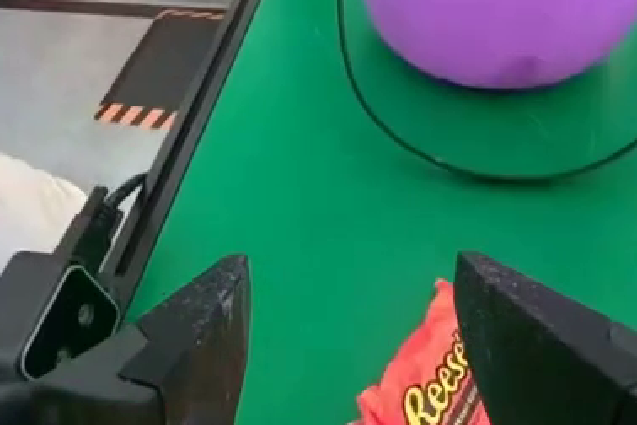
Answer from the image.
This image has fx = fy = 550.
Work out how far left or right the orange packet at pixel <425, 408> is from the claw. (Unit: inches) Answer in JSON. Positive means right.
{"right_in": 1.3}
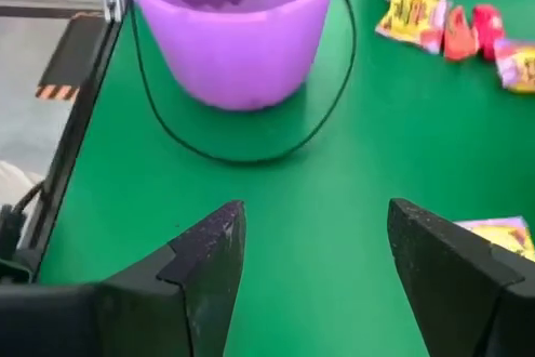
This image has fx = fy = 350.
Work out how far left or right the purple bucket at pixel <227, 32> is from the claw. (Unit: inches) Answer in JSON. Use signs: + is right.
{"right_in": -1.9}
